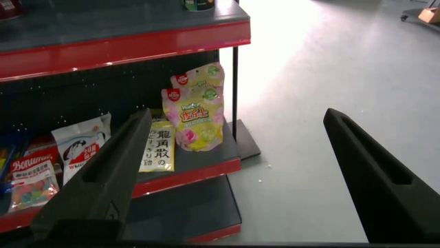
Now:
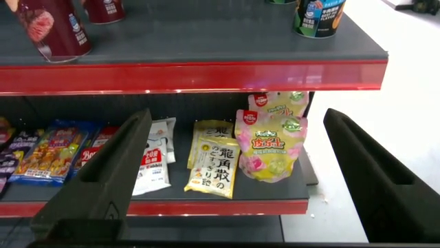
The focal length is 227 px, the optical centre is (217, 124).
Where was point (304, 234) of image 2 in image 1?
[255, 198]
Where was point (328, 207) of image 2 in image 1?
[272, 170]
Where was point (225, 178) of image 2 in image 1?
[164, 155]
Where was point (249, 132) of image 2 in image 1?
[176, 108]
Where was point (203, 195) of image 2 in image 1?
[147, 174]
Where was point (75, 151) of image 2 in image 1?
[3, 165]
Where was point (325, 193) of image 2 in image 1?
[268, 160]
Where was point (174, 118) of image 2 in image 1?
[109, 115]
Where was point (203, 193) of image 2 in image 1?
[146, 172]
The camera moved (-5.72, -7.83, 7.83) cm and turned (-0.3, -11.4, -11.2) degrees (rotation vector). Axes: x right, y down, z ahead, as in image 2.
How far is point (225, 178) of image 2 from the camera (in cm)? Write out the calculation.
Same point in image 1: (164, 155)
Lens distortion: small
With the camera's turn undone = (164, 155) rotated by (0.3, 11.4, 11.2) degrees = (205, 147)
Shift in y = 147 − 178 = -31 px
Pixels from centre = 147 − 124 = 23 px
Depth = (focal length × move down − pixels from centre × move ahead) / shift = (227 × (-7.83) − 23 × 7.83) / (-31) = (-1777.41 − 180.09) / (-31) = -1957.5 / (-31) = 63.1 cm
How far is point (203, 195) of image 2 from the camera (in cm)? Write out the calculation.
Same point in image 1: (147, 174)
Lens distortion: small
With the camera's turn undone = (147, 174) rotated by (0.3, 11.4, 11.2) degrees = (186, 161)
Shift in y = 161 − 195 = -34 px
Pixels from centre = 161 − 124 = 37 px
Depth = (focal length × move down − pixels from centre × move ahead) / shift = (227 × (-7.83) − 37 × 7.83) / (-34) = (-1777.41 − 289.71) / (-34) = -2067.12 / (-34) = 60.8 cm
